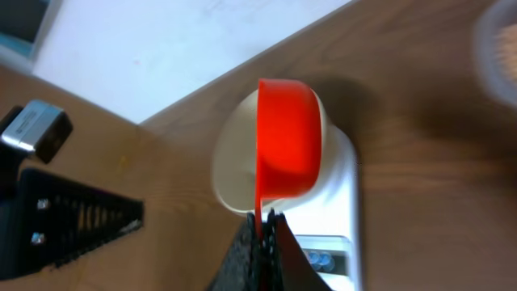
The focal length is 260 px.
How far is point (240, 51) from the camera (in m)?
0.591
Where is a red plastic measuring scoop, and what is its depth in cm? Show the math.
Position in the image: (279, 165)
Endpoints: (256, 157), (320, 158)
Size in pixels = sqrt((320 - 256)^2 + (158 - 157)^2) = 64 px
Real size: about 2.4 cm
Depth = focal length * real size / size in pixels = 260 * 2.4 / 64 = 9.8 cm
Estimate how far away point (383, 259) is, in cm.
26.0
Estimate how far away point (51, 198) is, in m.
0.167
